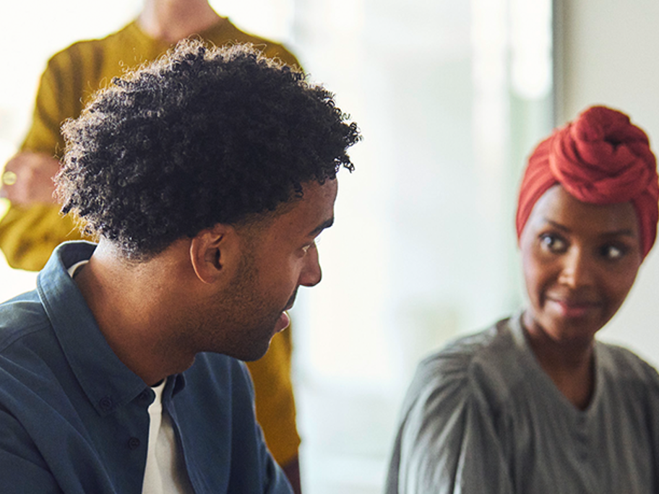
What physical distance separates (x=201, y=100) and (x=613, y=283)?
0.79m

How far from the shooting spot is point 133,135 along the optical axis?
1261mm

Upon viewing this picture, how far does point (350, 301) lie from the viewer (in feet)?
21.3

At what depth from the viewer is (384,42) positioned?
6.44 m

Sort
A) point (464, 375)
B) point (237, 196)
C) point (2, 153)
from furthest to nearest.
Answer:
point (2, 153)
point (464, 375)
point (237, 196)

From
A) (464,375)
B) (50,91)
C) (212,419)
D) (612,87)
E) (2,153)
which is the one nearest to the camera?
(212,419)

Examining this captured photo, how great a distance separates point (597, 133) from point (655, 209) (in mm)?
157

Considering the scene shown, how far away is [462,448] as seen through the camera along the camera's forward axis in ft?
5.57

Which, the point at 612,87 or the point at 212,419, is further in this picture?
the point at 612,87

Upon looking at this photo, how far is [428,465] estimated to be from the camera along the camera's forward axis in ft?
5.62

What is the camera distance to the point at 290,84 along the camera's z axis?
1.30 meters

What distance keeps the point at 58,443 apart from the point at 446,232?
515cm

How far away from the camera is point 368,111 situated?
650cm

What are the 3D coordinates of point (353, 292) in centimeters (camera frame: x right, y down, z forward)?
(13, 24, 647)

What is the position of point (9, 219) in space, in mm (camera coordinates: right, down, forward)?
(-535, -45, 2073)

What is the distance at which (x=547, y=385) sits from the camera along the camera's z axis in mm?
1818

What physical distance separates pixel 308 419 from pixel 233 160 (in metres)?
5.49

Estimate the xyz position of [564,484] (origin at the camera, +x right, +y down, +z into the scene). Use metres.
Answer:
(0.33, 0.34, 1.76)

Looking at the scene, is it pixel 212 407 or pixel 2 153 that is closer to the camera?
pixel 212 407

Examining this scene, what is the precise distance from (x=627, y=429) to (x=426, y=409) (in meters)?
0.33

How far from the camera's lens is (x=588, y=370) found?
6.23 feet

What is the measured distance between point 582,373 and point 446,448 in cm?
30

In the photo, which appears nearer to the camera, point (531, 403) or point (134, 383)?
point (134, 383)
